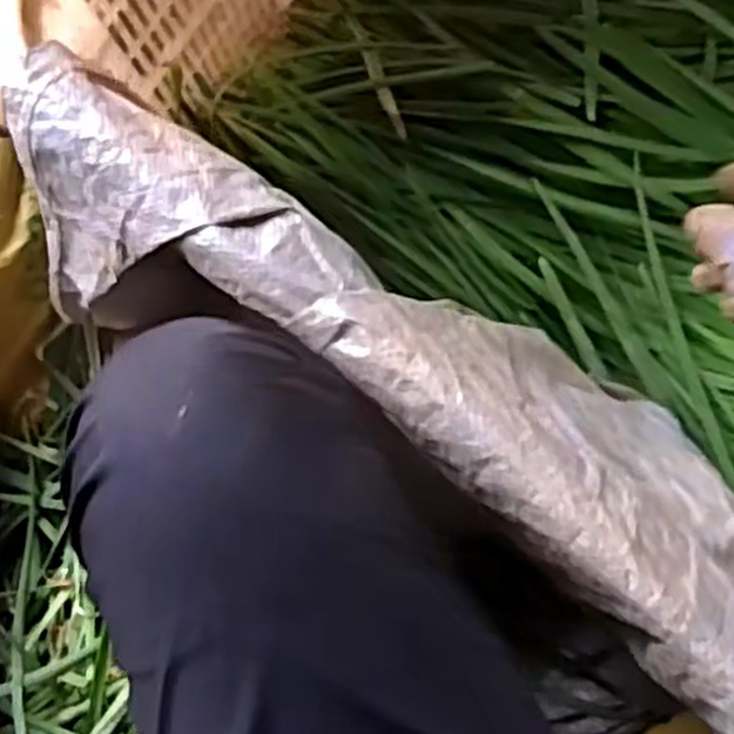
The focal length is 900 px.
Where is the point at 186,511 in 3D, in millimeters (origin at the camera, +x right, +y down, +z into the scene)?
(-67, 53, 319)

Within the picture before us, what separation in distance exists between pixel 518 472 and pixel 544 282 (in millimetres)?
309

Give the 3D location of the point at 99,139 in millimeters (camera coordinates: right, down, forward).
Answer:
(-134, -113, 434)

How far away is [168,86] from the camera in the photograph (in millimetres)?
664

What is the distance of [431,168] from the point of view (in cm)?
71.1

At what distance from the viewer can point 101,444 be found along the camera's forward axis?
33.0 cm

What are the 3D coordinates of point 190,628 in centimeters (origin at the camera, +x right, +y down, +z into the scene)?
(-6.7, 9.9, 32.8)

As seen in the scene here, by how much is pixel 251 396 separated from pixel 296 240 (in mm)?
133

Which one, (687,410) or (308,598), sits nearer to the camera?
(308,598)

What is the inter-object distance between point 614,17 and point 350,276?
418 mm

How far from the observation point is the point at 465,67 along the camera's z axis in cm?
71.0

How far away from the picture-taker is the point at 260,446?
33.0 cm

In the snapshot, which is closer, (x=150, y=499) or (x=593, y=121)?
(x=150, y=499)

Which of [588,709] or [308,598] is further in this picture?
[588,709]

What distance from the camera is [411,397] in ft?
1.399

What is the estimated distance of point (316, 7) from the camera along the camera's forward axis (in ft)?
2.453

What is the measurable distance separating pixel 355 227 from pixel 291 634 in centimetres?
42.9

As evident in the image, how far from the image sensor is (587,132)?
0.748 meters

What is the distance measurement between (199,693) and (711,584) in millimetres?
238

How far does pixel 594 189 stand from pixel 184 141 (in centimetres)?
40.3

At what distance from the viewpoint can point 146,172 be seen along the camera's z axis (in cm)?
43.5
